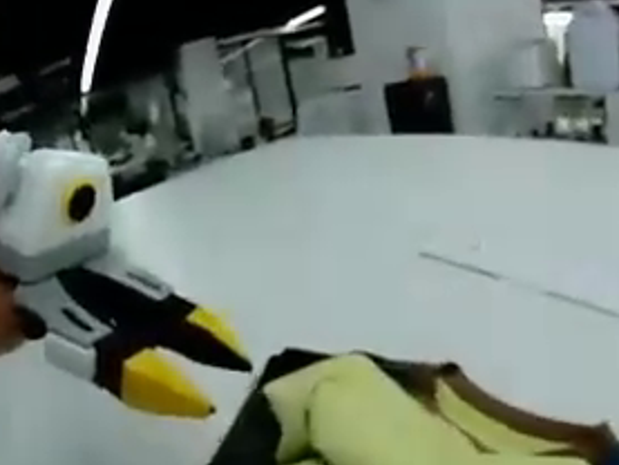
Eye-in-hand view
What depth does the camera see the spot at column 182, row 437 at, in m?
Roughly 0.328 m from the viewpoint.
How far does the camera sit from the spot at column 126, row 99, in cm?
Its depth is about 547.4 cm.
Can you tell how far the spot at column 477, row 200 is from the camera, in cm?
It's roughly 67.3 cm from the lens.
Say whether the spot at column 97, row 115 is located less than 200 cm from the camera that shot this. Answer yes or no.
No
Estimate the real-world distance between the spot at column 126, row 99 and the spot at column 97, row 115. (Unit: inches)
My estimate is 16.0 in.
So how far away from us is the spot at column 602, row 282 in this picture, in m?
About 0.369 m.
